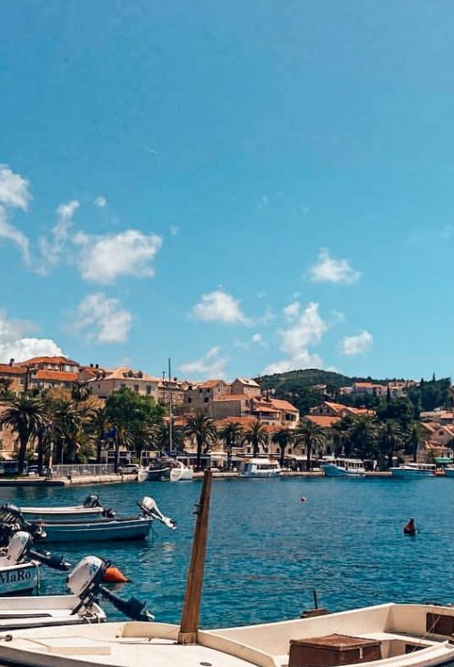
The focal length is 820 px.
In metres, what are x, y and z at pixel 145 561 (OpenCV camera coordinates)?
(-3.88, 10.93, 38.70)

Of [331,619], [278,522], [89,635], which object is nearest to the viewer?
[89,635]

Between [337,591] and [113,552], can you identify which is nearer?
[337,591]

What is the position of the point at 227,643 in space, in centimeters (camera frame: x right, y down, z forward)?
(0, 511, 1329)

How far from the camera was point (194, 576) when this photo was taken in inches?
547

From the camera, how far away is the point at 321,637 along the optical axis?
14.8 metres

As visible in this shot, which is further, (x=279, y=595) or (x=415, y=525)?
(x=415, y=525)

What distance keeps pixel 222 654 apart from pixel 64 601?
23.6 feet

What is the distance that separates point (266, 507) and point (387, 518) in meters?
13.7

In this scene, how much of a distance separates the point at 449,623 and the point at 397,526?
4553 cm

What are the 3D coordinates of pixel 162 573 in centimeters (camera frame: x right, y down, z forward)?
(-277, 1036, 3491)

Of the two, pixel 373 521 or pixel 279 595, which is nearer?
pixel 279 595

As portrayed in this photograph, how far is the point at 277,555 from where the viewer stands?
41.4 meters

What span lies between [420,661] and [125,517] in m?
36.8

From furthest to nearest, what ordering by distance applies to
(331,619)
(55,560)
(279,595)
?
1. (279,595)
2. (55,560)
3. (331,619)

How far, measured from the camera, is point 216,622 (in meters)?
24.2

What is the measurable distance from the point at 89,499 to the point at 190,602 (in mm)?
38386

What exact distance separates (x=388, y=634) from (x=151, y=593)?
15199 mm

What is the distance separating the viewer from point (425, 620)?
16453 millimetres

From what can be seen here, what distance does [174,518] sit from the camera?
62.3 metres

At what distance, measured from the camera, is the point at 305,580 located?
110 feet

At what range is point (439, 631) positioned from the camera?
16273mm

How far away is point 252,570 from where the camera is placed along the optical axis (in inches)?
1413
